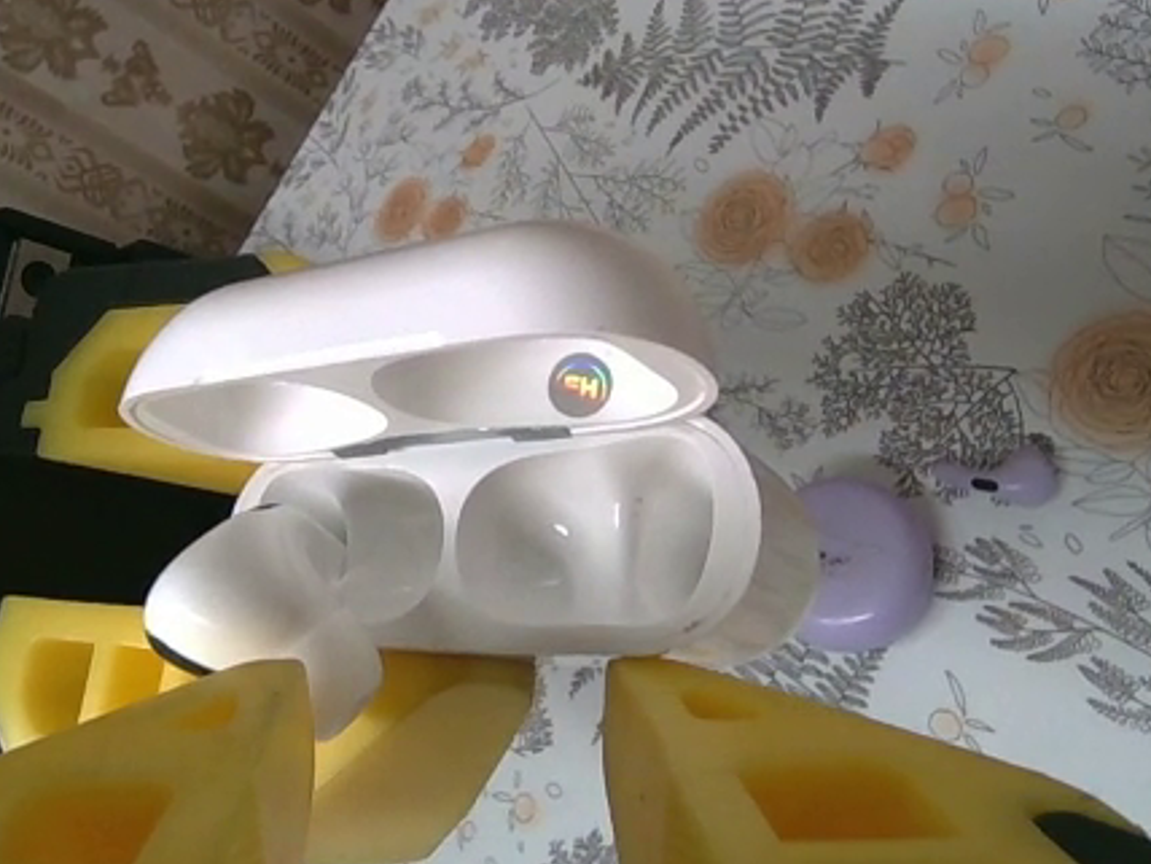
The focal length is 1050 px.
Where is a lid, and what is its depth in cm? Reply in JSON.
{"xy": [531, 329], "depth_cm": 8.2}
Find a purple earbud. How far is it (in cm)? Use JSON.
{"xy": [1025, 480], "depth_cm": 27.6}
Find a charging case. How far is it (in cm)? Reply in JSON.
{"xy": [477, 405], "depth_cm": 9.6}
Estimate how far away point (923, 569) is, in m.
0.283
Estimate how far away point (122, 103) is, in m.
0.689
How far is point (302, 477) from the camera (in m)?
0.105
